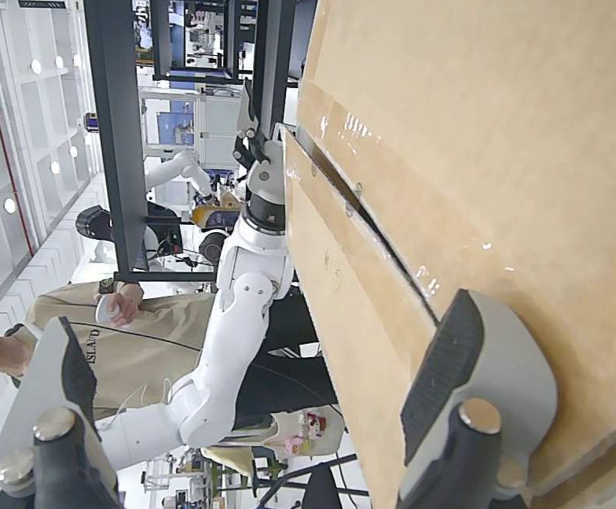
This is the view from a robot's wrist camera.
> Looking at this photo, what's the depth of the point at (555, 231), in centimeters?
9.0 centimeters
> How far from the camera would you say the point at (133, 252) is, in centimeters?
84.8 centimeters
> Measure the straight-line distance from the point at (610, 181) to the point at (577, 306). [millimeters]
27 millimeters
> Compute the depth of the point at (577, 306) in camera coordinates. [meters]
0.085 meters
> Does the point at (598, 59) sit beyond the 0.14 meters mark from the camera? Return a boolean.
False
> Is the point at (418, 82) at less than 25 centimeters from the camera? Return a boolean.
True
